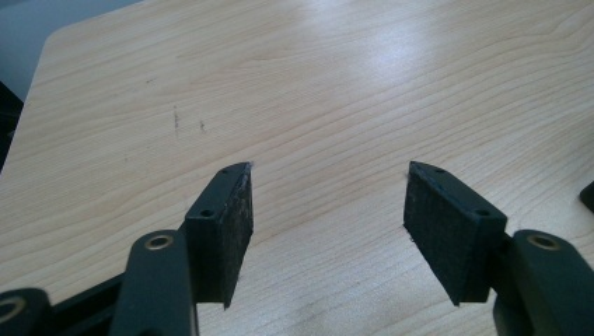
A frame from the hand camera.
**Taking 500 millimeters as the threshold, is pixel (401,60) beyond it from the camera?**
nope

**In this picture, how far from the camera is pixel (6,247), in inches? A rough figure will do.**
8 inches

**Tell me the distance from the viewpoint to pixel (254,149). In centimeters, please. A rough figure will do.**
22 centimeters

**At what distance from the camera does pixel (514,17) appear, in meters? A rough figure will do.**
0.26 meters

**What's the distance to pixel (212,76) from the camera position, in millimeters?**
285 millimeters

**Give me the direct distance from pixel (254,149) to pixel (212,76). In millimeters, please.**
108 millimeters

